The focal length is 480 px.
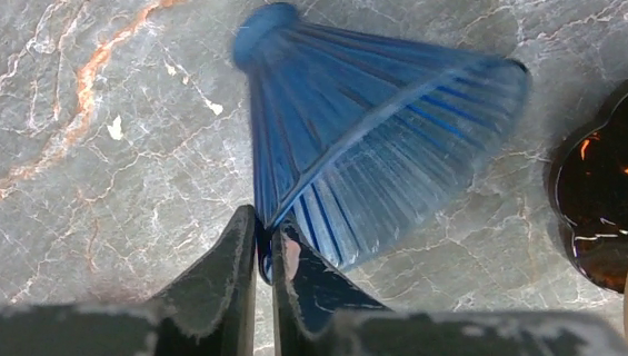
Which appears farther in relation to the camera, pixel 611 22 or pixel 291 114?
pixel 611 22

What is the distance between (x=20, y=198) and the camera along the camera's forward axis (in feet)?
0.730

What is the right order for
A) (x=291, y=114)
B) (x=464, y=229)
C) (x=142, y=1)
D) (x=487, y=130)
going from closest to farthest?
(x=291, y=114) < (x=487, y=130) < (x=142, y=1) < (x=464, y=229)

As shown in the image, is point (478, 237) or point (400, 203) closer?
point (400, 203)

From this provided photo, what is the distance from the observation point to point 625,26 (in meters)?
0.185

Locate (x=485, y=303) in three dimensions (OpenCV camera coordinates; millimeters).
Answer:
(76, 56, 225)

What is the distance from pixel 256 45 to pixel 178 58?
3.8cm

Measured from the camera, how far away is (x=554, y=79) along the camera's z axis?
0.192m

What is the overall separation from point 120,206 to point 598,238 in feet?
0.668

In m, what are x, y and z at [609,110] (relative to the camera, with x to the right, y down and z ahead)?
(0.110, -0.025, 0.188)

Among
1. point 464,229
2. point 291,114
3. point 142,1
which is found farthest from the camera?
point 464,229

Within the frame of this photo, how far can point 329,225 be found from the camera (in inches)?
6.91

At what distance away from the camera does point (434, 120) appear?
17.0 cm

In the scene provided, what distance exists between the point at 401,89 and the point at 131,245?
0.159m

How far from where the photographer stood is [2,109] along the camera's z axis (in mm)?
208

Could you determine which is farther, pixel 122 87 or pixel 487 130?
pixel 122 87

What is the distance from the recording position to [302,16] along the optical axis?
0.619 ft

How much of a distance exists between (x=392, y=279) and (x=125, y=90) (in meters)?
0.147

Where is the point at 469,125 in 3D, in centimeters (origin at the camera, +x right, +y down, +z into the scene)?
(5.2, -1.8, 16.8)

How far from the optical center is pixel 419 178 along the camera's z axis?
0.179 m

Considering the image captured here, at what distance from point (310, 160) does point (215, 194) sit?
0.102 metres

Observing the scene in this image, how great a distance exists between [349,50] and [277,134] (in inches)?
1.46

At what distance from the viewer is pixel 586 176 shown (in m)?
0.191
